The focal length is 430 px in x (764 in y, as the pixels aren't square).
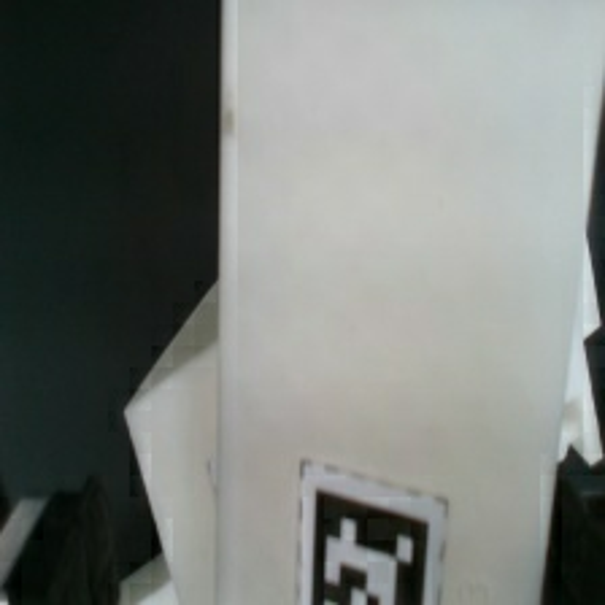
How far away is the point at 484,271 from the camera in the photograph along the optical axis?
0.234ft

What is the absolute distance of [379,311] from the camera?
0.074 metres

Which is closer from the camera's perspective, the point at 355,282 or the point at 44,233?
the point at 355,282

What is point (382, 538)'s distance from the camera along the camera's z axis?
0.255ft

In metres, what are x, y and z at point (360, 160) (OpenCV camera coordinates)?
(0.009, -0.013, 0.071)

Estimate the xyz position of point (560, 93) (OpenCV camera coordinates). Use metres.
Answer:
(0.040, -0.018, 0.067)

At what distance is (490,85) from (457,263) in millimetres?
17

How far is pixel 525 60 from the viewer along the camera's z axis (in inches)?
2.63

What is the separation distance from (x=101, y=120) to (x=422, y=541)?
23.0cm

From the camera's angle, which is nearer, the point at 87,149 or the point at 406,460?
the point at 406,460

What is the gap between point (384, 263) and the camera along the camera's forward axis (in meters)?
0.073

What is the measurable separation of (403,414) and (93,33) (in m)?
0.233

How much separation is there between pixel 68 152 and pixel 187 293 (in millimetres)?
80

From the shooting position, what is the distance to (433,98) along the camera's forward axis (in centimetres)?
6.9

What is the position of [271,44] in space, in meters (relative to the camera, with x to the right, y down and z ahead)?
(-0.006, -0.023, 0.070)

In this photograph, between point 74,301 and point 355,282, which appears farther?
point 74,301

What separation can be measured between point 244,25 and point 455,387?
4.9cm

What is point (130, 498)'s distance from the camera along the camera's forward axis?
264mm

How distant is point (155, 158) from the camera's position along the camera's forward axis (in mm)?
245

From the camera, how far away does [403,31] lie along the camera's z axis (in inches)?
2.68
